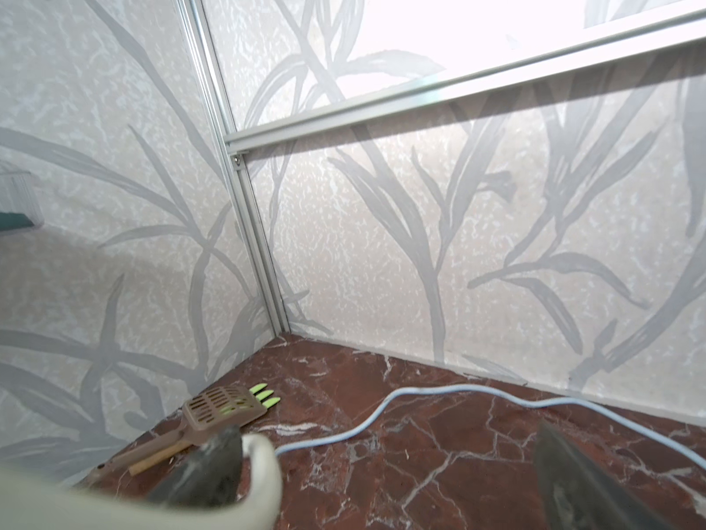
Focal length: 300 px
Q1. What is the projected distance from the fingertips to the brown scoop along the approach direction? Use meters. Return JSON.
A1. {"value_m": 0.242}

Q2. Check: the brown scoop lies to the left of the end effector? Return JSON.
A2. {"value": true}

